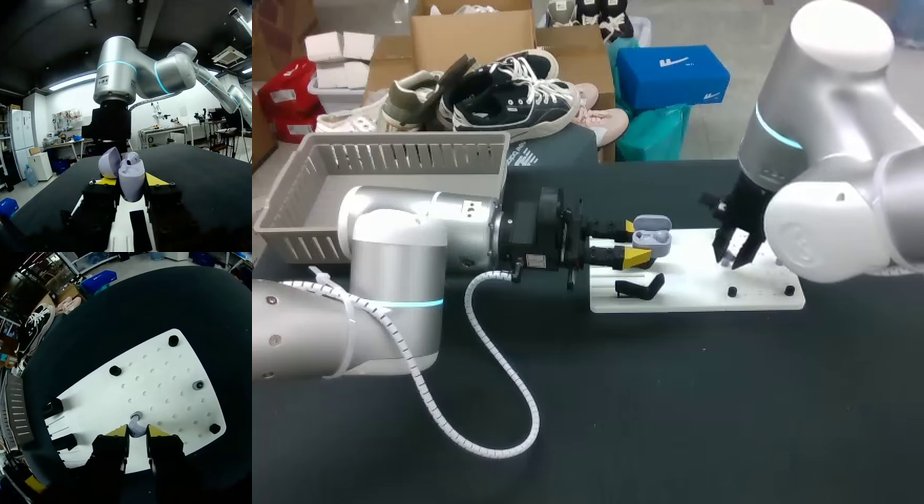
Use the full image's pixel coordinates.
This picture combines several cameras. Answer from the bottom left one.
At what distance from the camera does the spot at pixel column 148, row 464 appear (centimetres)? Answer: 11.3 cm
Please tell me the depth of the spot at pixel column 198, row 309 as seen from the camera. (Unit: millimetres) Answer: 126 mm
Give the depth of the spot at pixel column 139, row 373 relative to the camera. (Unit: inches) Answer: 5.3 in
